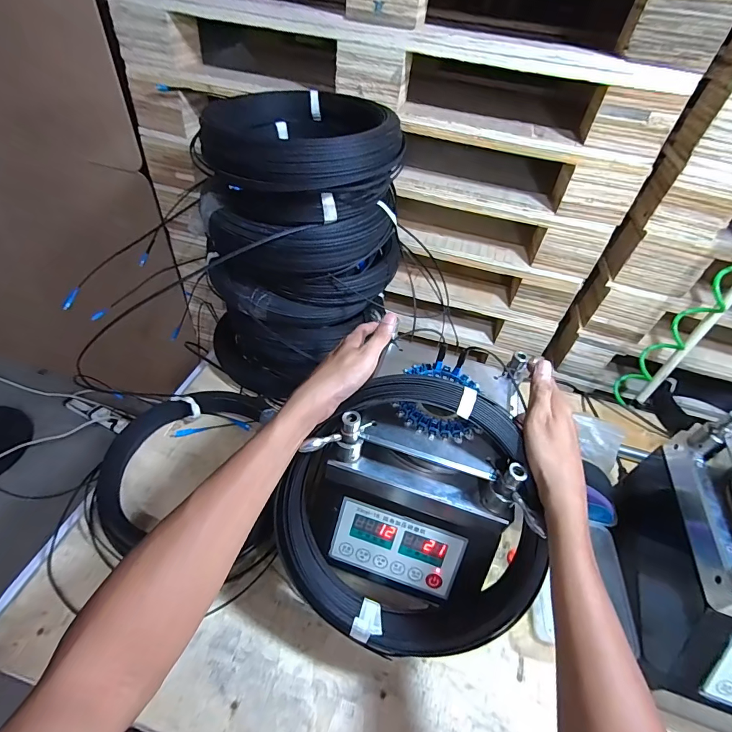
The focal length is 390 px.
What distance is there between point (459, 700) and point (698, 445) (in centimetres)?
44.9

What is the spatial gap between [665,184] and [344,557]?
0.816m

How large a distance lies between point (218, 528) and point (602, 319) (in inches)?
34.56

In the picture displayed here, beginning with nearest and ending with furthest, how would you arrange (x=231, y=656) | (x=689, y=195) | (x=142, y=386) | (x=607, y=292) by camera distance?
(x=231, y=656) < (x=689, y=195) < (x=607, y=292) < (x=142, y=386)

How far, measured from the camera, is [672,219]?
716 millimetres

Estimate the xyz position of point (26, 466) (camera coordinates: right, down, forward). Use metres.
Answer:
(-1.218, 0.362, 1.409)

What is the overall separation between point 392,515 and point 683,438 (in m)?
0.414

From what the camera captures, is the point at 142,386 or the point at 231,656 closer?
the point at 231,656

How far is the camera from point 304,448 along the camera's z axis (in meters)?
0.415

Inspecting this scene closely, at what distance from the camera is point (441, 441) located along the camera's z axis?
437 millimetres

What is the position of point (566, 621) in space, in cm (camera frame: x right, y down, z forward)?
(15.9, 20.3, 31.1)

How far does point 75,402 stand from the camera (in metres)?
1.652

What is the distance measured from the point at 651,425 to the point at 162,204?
4.170 feet

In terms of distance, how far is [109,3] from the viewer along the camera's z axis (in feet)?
2.423

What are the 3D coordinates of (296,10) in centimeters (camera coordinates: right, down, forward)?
(-12.0, -61.2, 67.6)

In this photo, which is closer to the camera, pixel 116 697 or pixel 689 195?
pixel 116 697

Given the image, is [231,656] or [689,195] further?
[689,195]

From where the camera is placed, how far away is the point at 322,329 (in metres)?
0.715

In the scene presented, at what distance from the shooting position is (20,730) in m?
0.220

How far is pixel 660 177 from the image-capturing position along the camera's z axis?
726 mm

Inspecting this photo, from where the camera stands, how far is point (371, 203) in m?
0.635

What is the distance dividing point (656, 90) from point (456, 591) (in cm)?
79.7

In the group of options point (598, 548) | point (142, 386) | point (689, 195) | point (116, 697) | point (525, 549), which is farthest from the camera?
point (142, 386)
